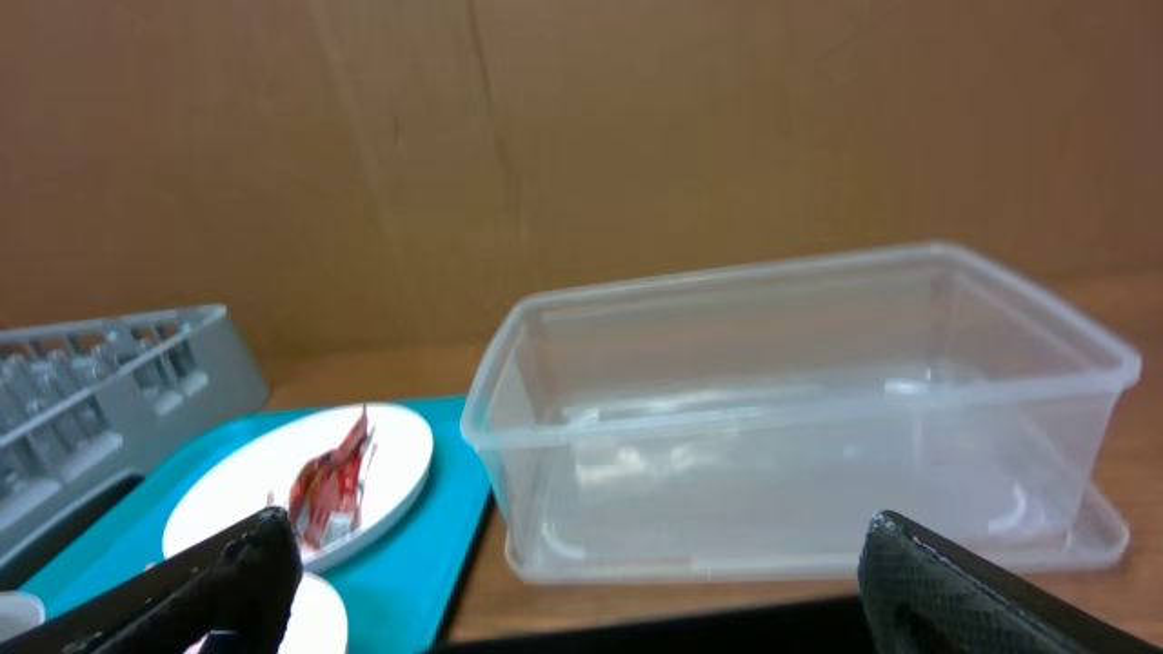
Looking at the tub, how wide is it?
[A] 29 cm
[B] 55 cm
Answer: [A] 29 cm
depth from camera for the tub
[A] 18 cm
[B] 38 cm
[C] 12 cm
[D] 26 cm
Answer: [D] 26 cm
